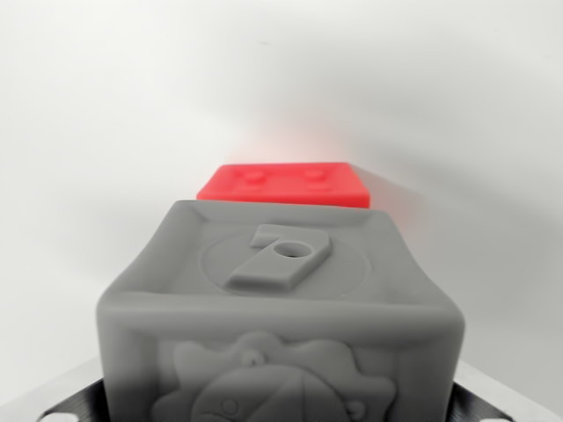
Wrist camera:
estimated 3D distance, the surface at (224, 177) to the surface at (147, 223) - 5.0 cm
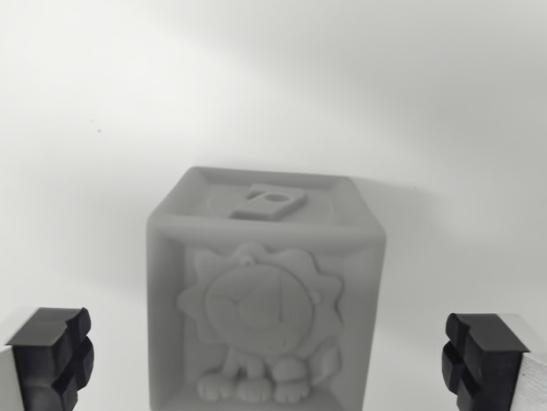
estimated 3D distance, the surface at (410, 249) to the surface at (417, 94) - 5.3 cm
